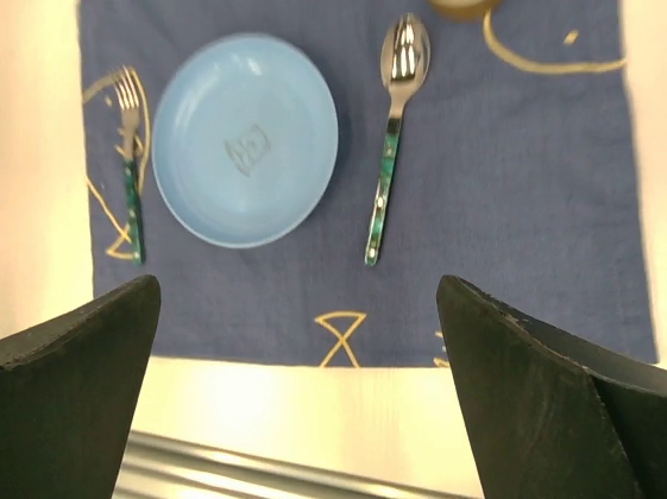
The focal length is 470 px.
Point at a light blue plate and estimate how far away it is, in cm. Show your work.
Location: (246, 124)
Edges: (244, 35), (244, 247)
Size in the image = 247 - 35 = 212 px
Physical size ~ 20.2 cm
Depth = focal length * physical size / size in the image = 470 * 20.2 / 212 = 44.8 cm
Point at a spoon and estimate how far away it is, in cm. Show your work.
Location: (406, 56)
Edges: (376, 261), (411, 14)
Size in the image = sqrt((411 - 376)**2 + (261 - 14)**2) = 249 px
Physical size ~ 21.3 cm
Depth = focal length * physical size / size in the image = 470 * 21.3 / 249 = 40.2 cm
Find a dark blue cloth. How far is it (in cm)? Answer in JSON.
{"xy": [514, 199], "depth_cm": 37.6}
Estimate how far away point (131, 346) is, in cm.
12.4
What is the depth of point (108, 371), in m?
0.110
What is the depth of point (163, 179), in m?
0.475
